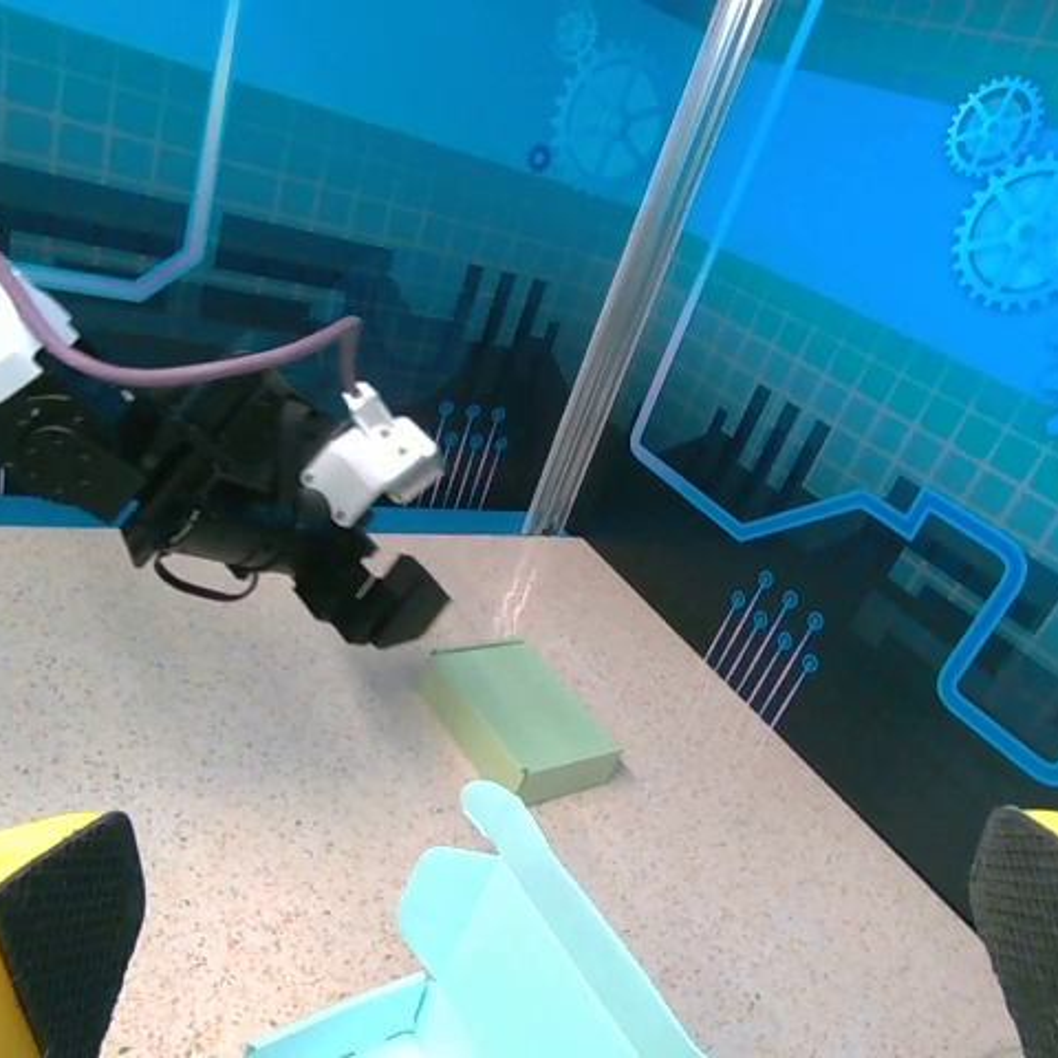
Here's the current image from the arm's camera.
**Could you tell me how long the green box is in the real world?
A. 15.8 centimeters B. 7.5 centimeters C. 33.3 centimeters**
A.

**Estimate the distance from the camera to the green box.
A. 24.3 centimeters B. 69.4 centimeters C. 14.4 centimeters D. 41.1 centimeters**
B.

